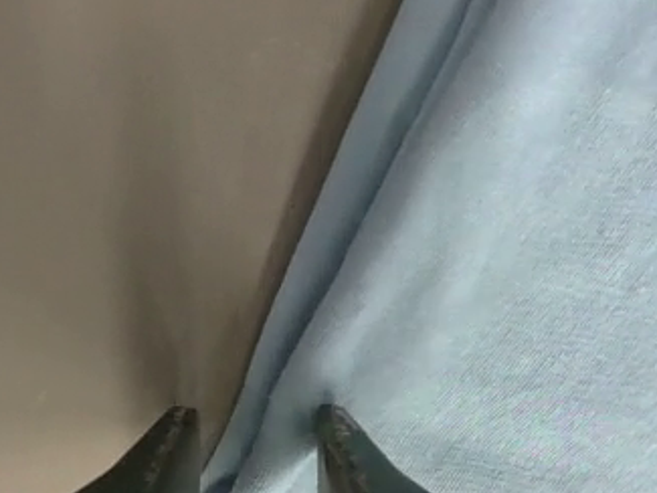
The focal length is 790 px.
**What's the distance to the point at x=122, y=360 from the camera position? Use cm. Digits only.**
14.5

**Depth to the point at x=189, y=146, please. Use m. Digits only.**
0.131

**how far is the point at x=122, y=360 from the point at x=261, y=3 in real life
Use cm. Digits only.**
6.8

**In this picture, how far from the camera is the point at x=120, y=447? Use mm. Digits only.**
153

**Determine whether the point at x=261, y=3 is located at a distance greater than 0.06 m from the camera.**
Yep

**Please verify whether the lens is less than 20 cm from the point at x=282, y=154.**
Yep

